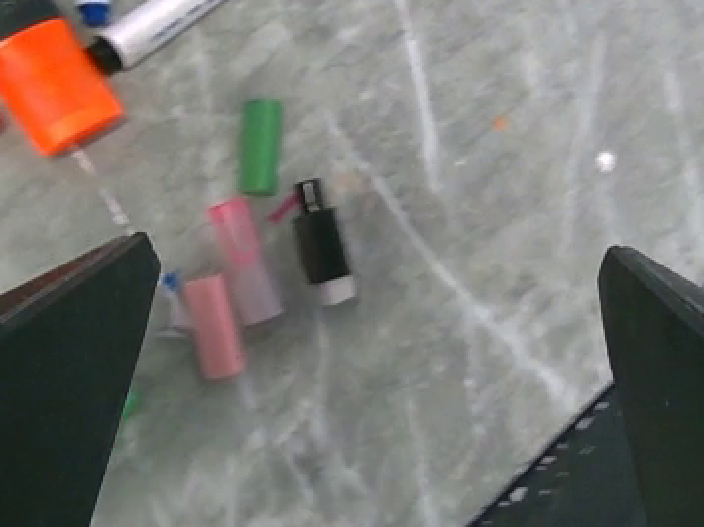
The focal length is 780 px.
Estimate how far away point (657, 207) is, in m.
0.331
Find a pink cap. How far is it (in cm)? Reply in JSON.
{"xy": [217, 335], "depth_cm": 23.5}
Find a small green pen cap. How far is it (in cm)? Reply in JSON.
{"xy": [260, 113], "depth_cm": 24.9}
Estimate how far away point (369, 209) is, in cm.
27.2
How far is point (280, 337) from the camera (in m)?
0.252
